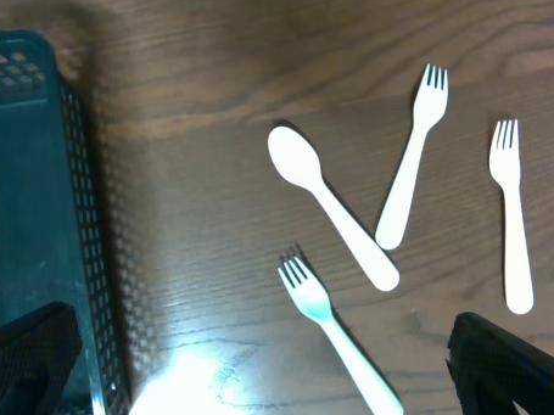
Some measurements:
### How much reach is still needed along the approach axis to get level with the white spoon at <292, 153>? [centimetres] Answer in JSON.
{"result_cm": 23.0}

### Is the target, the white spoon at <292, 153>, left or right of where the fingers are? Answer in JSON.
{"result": "right"}

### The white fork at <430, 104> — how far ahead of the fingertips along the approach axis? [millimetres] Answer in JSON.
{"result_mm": 255}

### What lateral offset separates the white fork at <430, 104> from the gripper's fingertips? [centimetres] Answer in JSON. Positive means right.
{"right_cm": 13.8}

